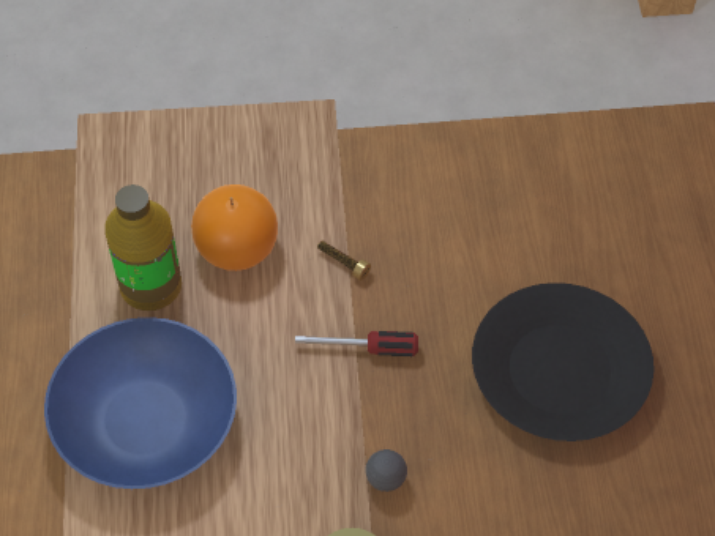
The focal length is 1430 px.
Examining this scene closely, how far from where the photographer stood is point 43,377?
4.367 feet

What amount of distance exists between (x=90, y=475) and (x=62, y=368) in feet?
0.369

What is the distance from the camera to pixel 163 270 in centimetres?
132.3

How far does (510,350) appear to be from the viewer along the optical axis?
52.93 inches

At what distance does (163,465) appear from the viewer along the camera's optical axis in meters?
1.273

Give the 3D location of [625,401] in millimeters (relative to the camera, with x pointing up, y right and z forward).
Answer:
(-121, 243, 1305)

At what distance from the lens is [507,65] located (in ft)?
8.345

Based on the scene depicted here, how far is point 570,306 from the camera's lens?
4.467 feet

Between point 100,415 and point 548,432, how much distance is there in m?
0.407

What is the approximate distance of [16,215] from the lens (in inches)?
56.32

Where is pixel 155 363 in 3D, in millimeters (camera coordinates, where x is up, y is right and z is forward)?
(-89, -188, 1329)

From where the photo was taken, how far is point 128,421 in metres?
1.301

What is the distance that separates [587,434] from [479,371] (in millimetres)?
113

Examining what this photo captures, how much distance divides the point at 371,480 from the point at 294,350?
16.2cm

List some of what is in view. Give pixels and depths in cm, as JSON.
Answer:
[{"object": "screwdriver", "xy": [376, 342], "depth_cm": 132.8}, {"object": "ball", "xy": [385, 470], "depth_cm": 124.3}, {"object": "plate", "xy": [562, 361], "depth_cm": 133.9}, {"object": "bowl", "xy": [139, 402], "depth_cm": 131.2}]
